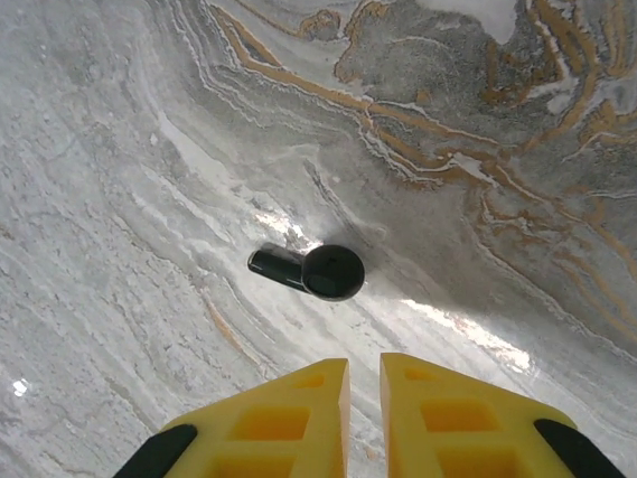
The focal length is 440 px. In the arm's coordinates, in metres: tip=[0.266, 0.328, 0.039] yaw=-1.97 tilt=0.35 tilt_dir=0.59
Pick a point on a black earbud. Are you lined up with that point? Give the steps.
Black earbud: at (329, 273)
Going straight down, the gripper lands at: (390, 322)
Offset right in the image: about -0.012 m
Offset up in the image: about 0.016 m
Image right, in the arm's axes = (cos(yaw), sin(yaw)) = (cos(-1.97), sin(-1.97)) = (-0.389, -0.921)
Image up, in the arm's axes = (-sin(yaw), cos(yaw)) = (0.921, -0.389)
Move = offset right * image right + offset up * image up = -0.012 * (-0.389, -0.921) + 0.016 * (0.921, -0.389) = (0.019, 0.005) m
New position = tip + move = (0.266, 0.328) + (0.019, 0.005) = (0.285, 0.333) m
Length of the move = sqrt(0.019^2 + 0.005^2) = 0.01965 m
Lined up (within 0.02 m)? 0.01965 < 0.02, so yes
